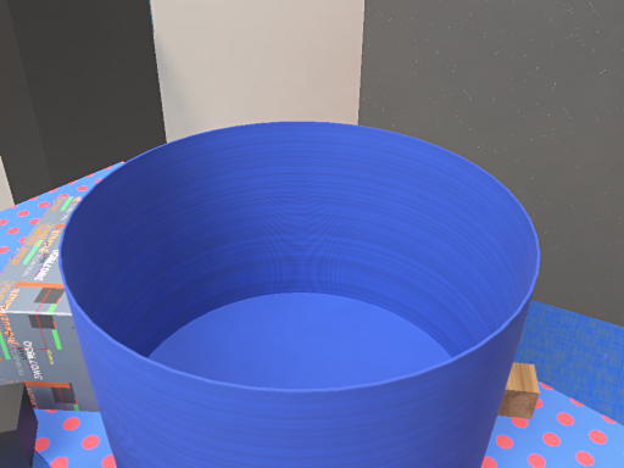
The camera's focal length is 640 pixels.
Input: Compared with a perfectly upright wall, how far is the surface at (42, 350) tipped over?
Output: 0°
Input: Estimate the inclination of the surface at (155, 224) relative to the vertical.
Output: 1°
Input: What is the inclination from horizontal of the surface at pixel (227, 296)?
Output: 87°
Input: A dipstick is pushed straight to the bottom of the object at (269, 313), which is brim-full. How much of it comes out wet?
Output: 13 centimetres
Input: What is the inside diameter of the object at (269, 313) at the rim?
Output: 22 centimetres
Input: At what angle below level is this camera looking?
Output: 34°
